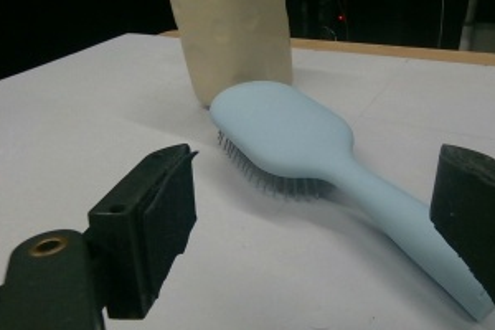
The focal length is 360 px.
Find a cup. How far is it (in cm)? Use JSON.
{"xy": [230, 15], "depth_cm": 27.5}
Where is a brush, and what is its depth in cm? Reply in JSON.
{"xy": [291, 137], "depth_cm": 21.5}
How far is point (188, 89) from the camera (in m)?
0.399
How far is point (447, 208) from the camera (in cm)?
9.2
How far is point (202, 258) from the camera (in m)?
0.196
